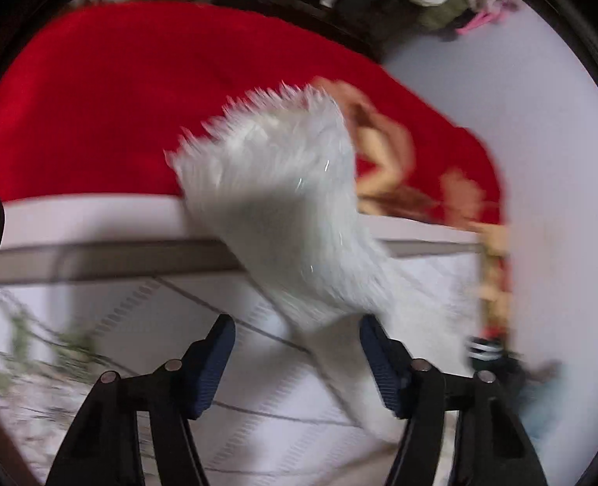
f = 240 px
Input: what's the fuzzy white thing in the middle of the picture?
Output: it looks like a piece of soft, fluffy white fabric, maybe a piece of clothing.
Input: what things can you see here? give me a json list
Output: ["fluffy white fabric", "red cloth with a tan and brown pattern", "white patterned sheet with dark lines", "black gripper fingers", "pale wall-like surface"]
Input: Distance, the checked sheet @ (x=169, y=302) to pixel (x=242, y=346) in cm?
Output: 4.6 cm
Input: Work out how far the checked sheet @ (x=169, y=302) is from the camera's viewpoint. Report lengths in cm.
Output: 10.2 cm
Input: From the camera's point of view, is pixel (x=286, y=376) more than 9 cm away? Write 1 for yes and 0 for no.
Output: 1
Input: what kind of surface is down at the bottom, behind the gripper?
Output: it's a whitish cloth with thin dark lines and a faint printed pattern, like a bed sheet.
